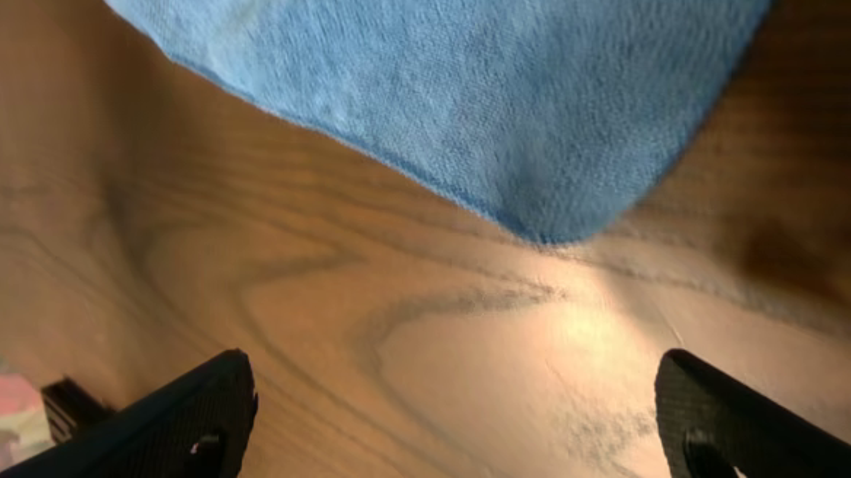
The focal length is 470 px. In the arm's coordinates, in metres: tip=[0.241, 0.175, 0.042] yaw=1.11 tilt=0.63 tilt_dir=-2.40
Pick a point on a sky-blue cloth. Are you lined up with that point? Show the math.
Sky-blue cloth: pixel (518, 72)
Spot straight below the gripper: (555, 297)
Error right in the image ~ -0.013 m
Error up in the image ~ 0.065 m
Image right, in the arm's axes = (cos(yaw), sin(yaw)) = (cos(1.11), sin(1.11)) = (0.445, 0.896)
Image up, in the arm's axes = (-sin(yaw), cos(yaw)) = (-0.896, 0.445)
Move = error right * image right + error up * image up = -0.013 * (0.445, 0.896) + 0.065 * (-0.896, 0.445) = (-0.064, 0.017) m
New position = tip + move = (0.241, 0.175) + (-0.064, 0.017) = (0.177, 0.192) m
Length of the move = sqrt((-0.064)**2 + 0.017**2) = 0.066 m
Lined up (within 0.02 m)? 0.066 >= 0.02, so no
